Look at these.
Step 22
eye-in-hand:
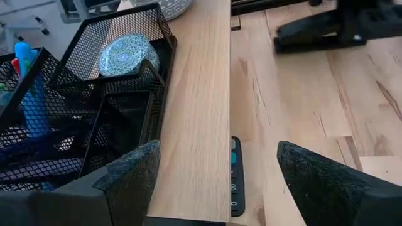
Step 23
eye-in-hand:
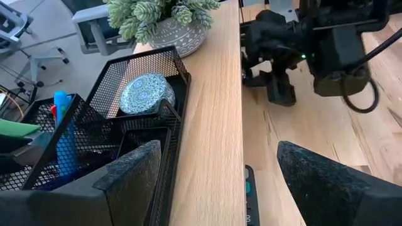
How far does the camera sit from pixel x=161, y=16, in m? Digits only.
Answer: 0.257
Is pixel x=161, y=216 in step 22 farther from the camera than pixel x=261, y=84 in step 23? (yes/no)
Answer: No.
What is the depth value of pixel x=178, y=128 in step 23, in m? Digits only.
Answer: 0.224
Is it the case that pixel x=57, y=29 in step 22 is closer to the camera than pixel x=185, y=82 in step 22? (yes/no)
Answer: No.
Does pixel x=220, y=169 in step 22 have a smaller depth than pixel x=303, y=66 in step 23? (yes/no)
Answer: Yes.
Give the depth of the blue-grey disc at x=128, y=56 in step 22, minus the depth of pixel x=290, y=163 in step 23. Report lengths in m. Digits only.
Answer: 0.114
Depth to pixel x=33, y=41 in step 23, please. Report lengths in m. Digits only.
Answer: 3.044
